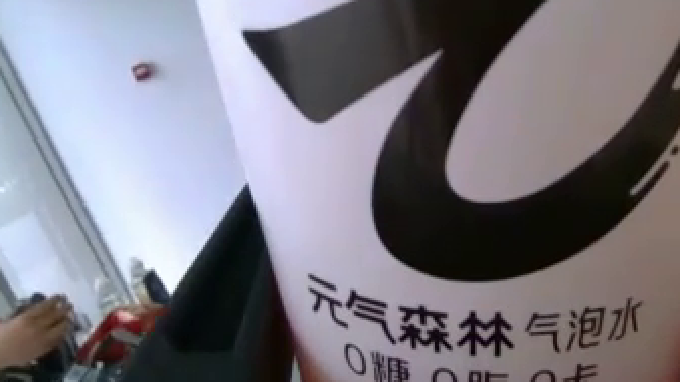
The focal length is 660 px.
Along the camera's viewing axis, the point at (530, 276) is 3 in out.
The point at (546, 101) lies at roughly 2 in from the camera.
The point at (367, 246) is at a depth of 3 in.
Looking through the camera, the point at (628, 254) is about 3 in away.
